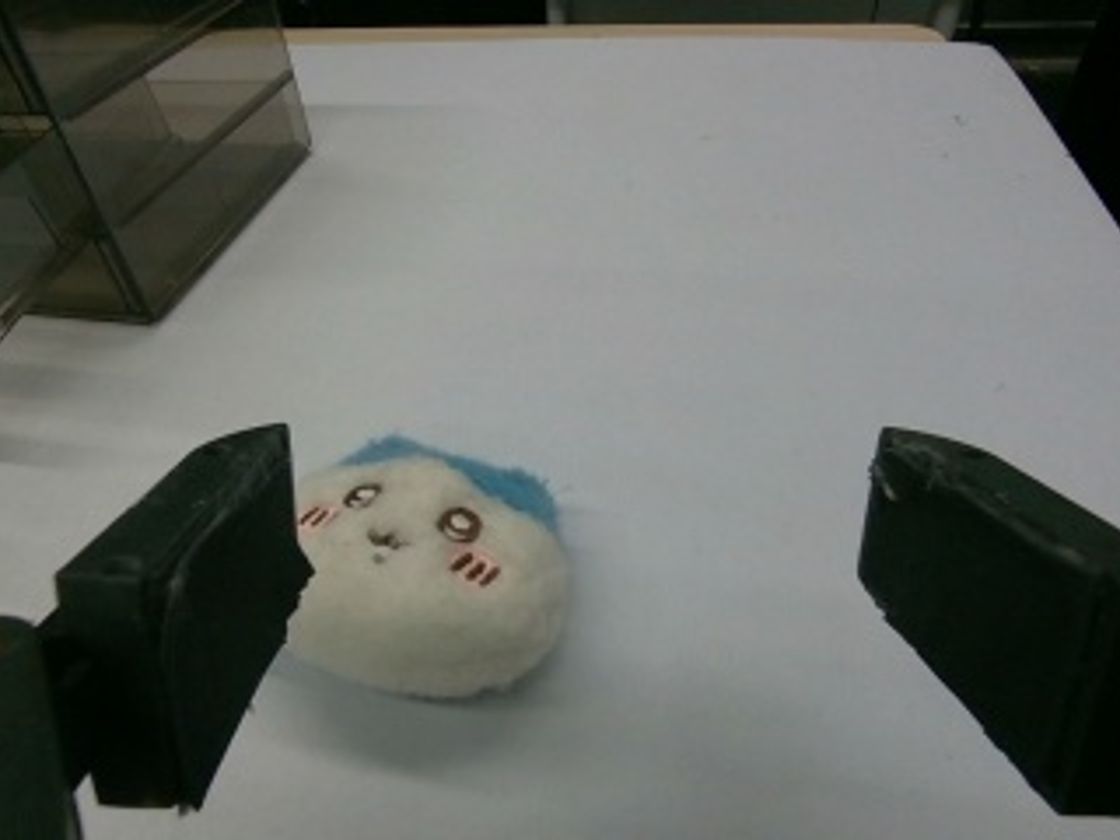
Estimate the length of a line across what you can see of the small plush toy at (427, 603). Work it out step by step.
Physical span ≈ 4.6 cm
Edges: (421, 693), (439, 452)
Apparent span = √((439 - 421)² + (693 - 452)²) = 242 px
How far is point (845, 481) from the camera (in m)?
0.19
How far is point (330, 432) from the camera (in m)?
0.21
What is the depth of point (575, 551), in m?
0.18
